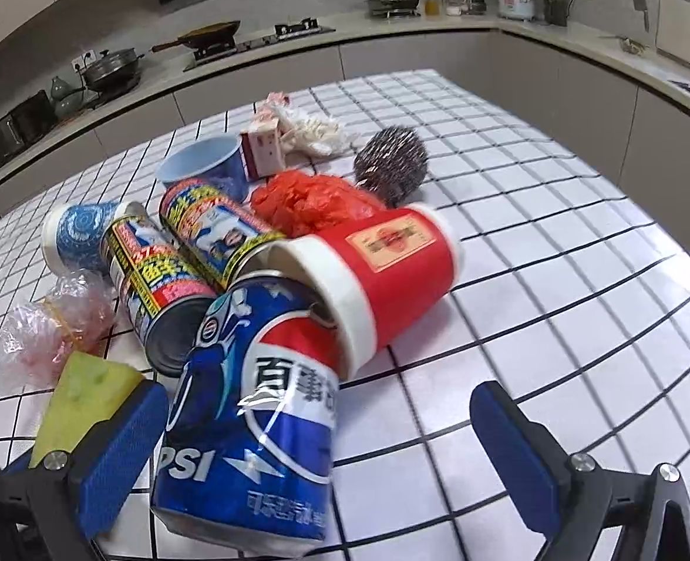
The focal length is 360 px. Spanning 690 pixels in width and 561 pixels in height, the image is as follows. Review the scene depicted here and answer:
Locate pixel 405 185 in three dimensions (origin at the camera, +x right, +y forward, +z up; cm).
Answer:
(4.4, 25.3, 6.8)

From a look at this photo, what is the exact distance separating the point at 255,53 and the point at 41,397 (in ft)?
5.130

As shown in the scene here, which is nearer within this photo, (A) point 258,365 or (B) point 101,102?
(A) point 258,365

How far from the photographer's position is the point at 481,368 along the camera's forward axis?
0.171 metres

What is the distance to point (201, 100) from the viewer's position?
1376 millimetres

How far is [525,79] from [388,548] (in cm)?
190.4

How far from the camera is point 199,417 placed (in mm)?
109

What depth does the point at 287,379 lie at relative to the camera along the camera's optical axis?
0.120 meters

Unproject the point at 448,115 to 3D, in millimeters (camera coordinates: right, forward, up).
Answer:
(127, 390, 196)

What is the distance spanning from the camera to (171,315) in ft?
0.521

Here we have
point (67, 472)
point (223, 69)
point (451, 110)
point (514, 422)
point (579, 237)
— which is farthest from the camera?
point (223, 69)

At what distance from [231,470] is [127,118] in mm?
1751

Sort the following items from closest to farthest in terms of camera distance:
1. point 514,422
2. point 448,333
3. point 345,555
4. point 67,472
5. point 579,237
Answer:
point 67,472
point 514,422
point 345,555
point 448,333
point 579,237

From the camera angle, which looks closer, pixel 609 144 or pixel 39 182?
pixel 609 144

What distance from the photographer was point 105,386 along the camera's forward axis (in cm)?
15.0

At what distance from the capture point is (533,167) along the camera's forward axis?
0.960ft

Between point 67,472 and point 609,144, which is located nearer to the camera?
point 67,472

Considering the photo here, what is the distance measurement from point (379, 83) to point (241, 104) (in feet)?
3.844

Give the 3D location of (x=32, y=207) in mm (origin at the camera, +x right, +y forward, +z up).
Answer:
(-548, 452, 130)

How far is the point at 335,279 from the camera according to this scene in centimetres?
14.0

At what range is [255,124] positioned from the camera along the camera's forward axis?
12.39 inches

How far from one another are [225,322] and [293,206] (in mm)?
105

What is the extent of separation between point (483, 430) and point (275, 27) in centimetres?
218.1
